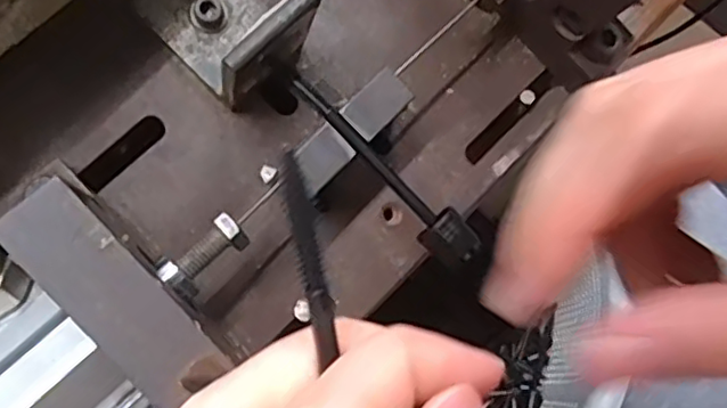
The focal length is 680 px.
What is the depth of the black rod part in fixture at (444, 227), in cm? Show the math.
Edges: (300, 77), (469, 261)
True size ≈ 7.9 cm
Size in pixels = √((469 - 300)² + (261 - 77)²) = 250 px
Depth = focal length × true size / size in pixels = 680 × 7.9 / 250 = 21.5 cm
